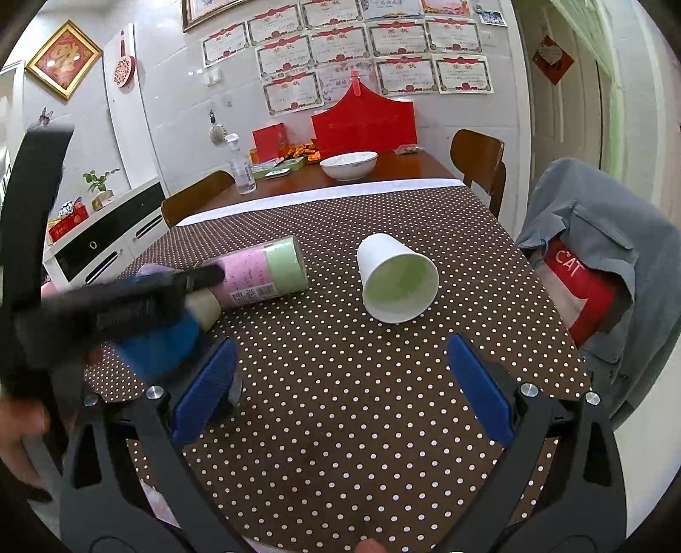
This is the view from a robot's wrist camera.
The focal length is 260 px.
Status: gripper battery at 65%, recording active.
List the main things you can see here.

A dotted tablecloth, a white cup on its side, a pink-and-green container, a white bowl, a clear bottle, chairs, a grey jacket, and certificates on the wall.

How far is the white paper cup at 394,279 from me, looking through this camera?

about 25.8 cm

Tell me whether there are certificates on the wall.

Yes, there are several.

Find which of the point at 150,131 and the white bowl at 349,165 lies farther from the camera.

the point at 150,131

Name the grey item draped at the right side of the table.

A grey jacket

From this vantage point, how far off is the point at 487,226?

about 36.4 cm

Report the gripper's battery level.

65%

